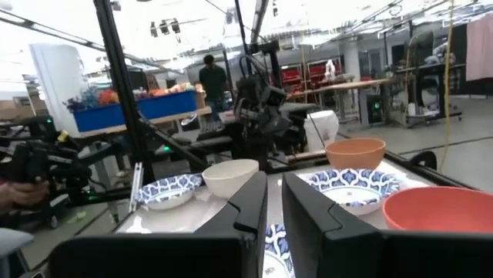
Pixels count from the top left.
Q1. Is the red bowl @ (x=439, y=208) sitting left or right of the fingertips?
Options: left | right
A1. right

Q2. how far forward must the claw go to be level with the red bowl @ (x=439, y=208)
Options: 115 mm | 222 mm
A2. 222 mm

